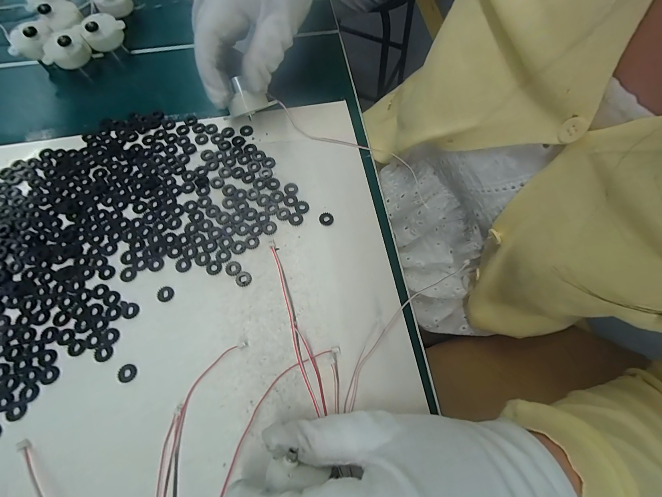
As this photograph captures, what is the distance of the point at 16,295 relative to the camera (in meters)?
0.195

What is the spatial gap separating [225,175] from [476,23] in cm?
20.1

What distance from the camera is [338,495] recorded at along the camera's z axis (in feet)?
0.402

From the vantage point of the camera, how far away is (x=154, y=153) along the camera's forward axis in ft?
0.782

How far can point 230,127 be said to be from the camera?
0.248 meters

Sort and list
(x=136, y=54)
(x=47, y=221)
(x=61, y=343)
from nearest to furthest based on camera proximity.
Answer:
(x=61, y=343) → (x=47, y=221) → (x=136, y=54)

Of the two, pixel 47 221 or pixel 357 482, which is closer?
pixel 357 482

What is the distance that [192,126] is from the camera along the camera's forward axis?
0.814 ft

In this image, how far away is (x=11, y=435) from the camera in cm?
16.7

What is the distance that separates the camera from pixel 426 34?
1.093 m

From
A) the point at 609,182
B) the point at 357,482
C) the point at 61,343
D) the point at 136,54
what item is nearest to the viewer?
the point at 357,482

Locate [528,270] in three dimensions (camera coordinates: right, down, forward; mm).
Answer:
(145, 16, 212)

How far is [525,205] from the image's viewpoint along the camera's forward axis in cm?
19.0

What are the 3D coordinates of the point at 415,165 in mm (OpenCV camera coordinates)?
(85, -83, 291)

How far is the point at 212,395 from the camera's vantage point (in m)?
0.178

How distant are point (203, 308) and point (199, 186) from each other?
96mm

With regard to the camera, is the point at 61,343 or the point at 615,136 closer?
the point at 615,136

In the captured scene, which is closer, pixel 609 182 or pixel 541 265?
pixel 609 182

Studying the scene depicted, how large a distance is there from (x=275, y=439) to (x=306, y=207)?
149 millimetres

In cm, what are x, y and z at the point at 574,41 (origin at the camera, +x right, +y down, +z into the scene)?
(12.1, -10.3, 14.4)

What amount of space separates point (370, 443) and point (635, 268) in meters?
0.170

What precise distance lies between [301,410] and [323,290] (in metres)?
0.074

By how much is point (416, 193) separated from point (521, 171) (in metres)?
0.108
